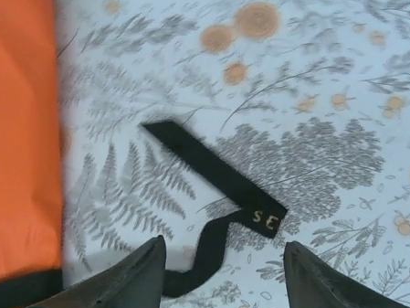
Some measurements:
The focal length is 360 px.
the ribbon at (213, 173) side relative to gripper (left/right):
left
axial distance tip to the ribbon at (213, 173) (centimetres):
13
